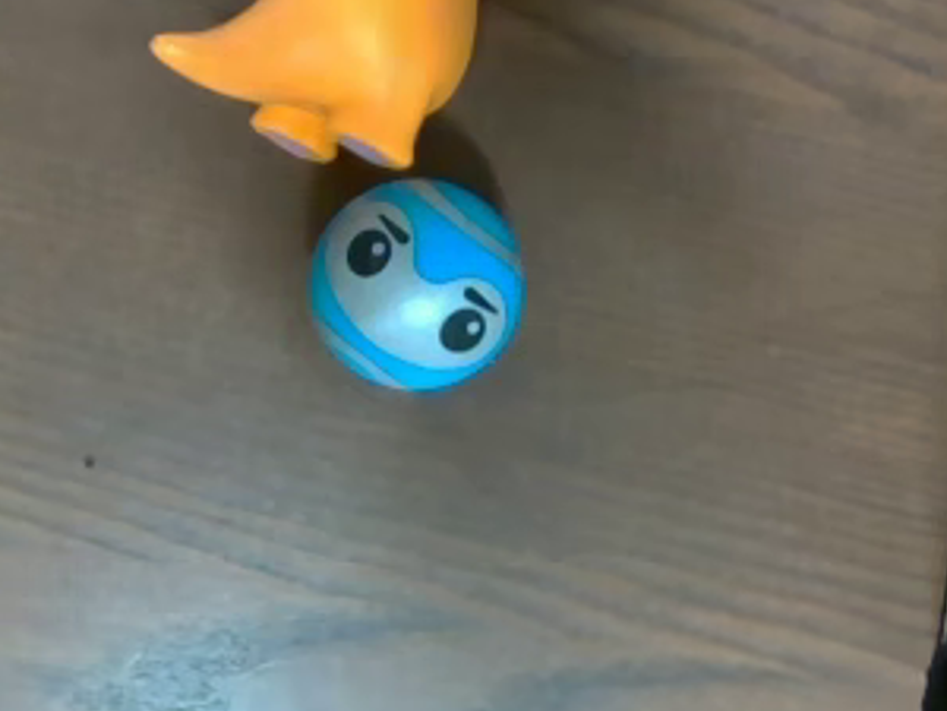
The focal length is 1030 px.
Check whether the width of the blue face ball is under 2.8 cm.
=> No
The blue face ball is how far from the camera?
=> Around 25.9 cm.
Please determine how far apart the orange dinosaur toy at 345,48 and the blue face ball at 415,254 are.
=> I get 5.7 cm.
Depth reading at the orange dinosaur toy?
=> About 26.6 cm from the camera.
